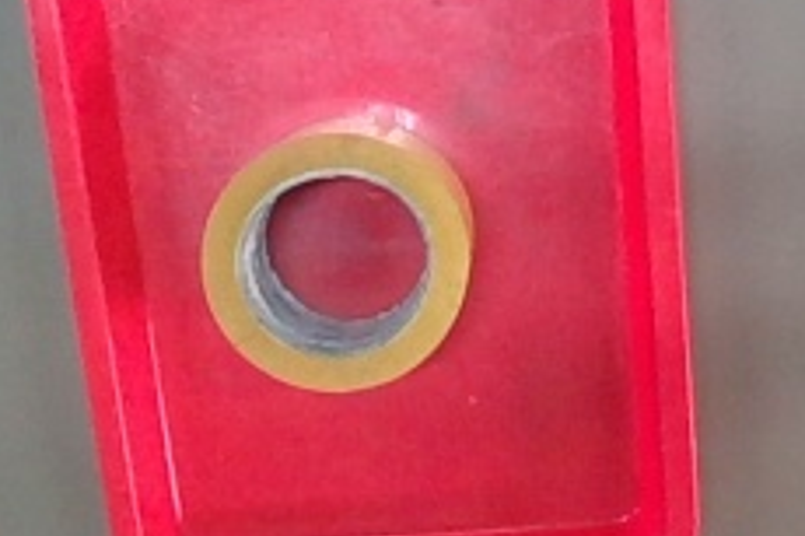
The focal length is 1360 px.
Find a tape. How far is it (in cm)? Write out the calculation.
Location: (306, 348)
Edge pixels: (243, 355), (438, 159)
Apparent size = √((438 - 243)² + (355 - 159)²) = 276 px
True size ≈ 11.7 cm
Distance = focal length × true size / apparent size = 1360 × 11.7 / 276 = 57.7 cm
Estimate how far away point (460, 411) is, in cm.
62.9
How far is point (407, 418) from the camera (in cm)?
63.0
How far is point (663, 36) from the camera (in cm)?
56.4
